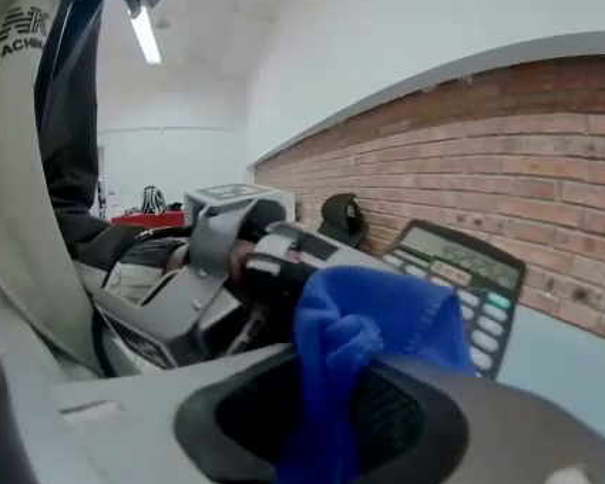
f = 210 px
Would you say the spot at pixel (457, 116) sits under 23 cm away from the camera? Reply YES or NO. NO
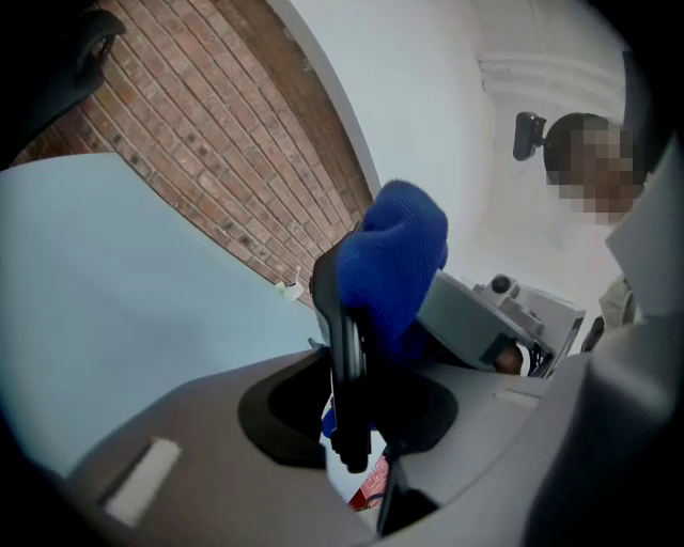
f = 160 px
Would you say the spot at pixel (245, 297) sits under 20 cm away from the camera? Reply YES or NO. NO
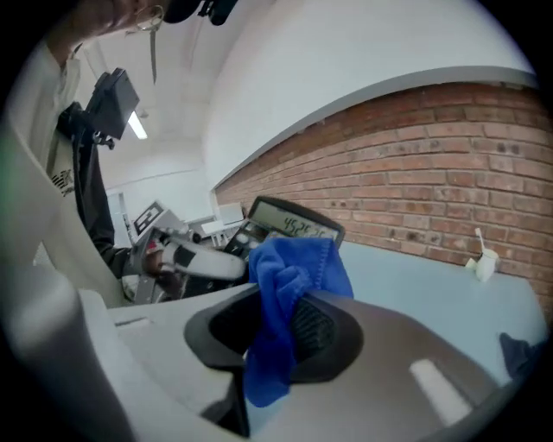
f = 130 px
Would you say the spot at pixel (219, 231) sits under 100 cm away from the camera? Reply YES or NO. NO
